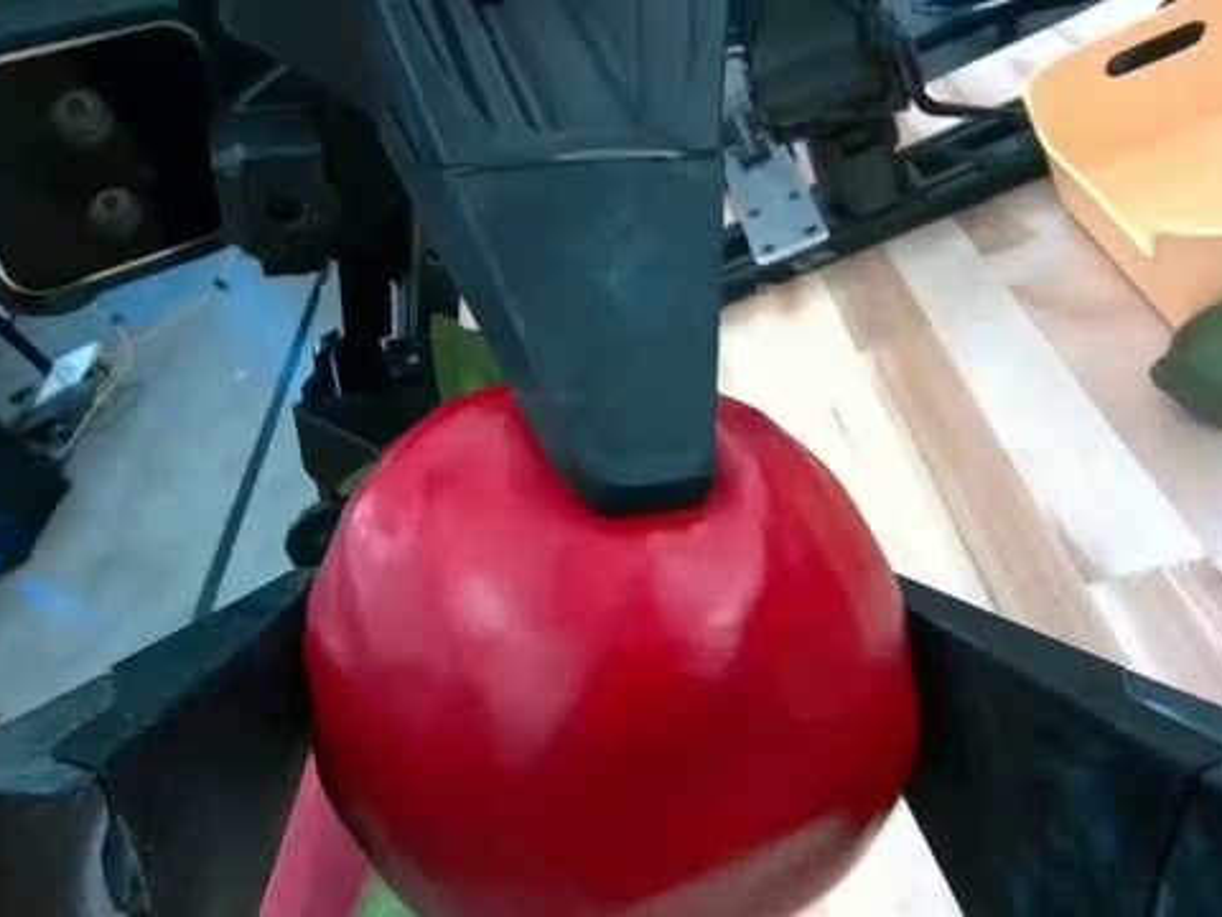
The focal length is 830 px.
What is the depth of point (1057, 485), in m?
0.371
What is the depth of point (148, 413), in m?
3.381
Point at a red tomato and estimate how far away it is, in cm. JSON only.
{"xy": [614, 729], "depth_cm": 7.1}
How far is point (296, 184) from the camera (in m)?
0.146
